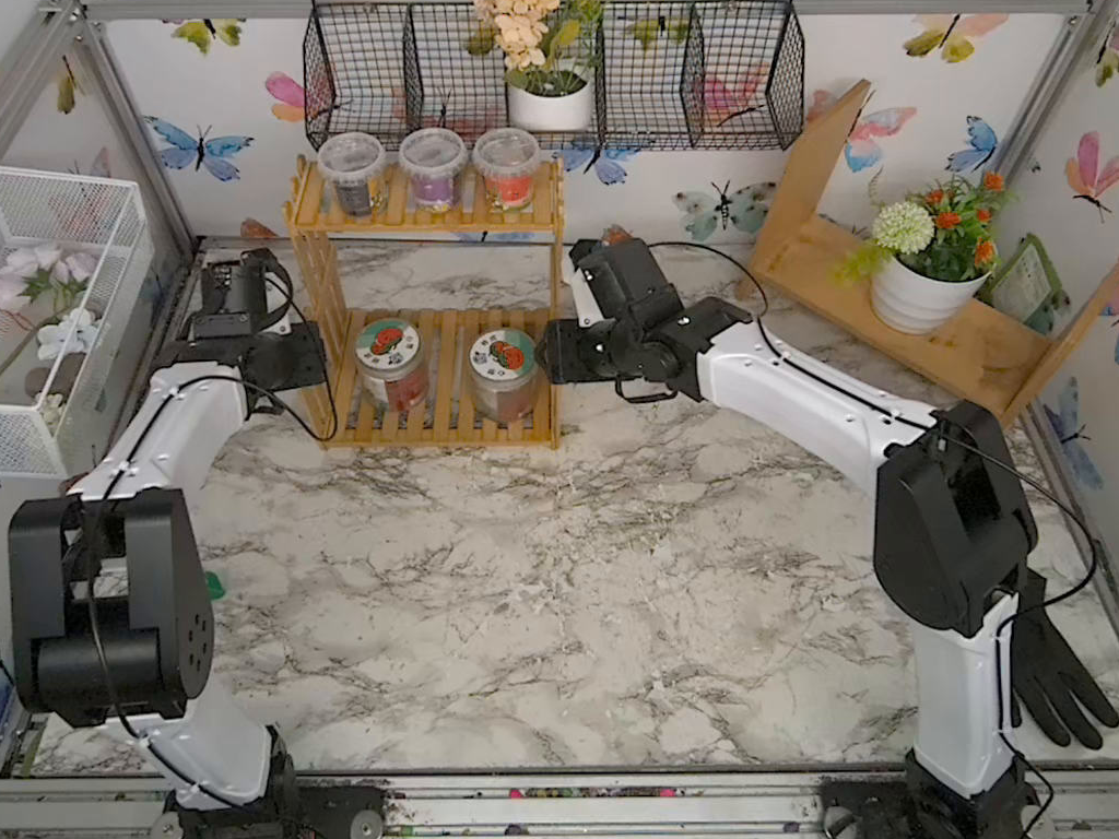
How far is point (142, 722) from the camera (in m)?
0.502
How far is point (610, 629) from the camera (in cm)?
87.4
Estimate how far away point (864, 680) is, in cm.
84.4
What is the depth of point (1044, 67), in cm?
103.5
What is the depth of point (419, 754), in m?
0.801
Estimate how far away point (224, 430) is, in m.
0.624
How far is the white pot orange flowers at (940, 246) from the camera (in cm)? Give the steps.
Edge pixels: (896, 203), (983, 289)
Real span ≈ 14.0 cm
Span in the image = √((983 - 896)² + (289 - 203)²) = 122 px
Focal length ≈ 820 px
Distance = focal length × real span / span in the image = 820 × 14.0 / 122 = 94.1 cm
